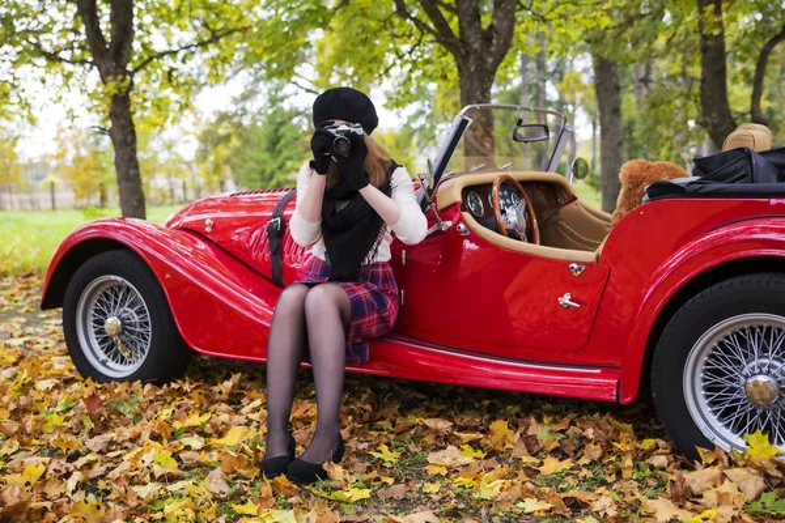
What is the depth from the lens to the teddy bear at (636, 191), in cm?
337.5
